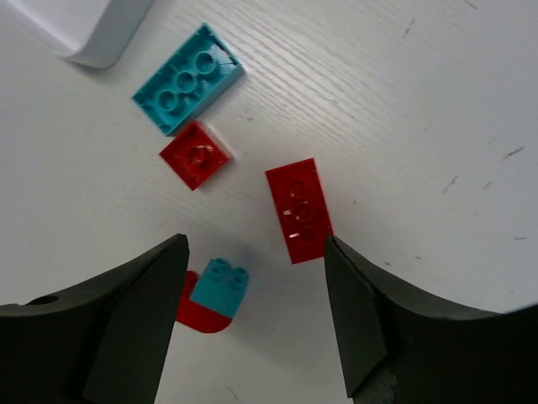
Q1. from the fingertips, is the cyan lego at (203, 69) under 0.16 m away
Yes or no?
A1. Yes

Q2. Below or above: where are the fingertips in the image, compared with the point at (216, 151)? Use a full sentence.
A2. The fingertips appear below the point at (216, 151) in the image.

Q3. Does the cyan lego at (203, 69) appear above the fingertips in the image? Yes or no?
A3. Yes.

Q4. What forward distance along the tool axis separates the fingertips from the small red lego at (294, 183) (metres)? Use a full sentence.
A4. The gripper's remaining advance to be level with the small red lego at (294, 183) is 0.061 m.

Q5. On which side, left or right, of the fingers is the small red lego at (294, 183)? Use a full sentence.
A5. With respect to the fingers, the small red lego at (294, 183) is located on the right.

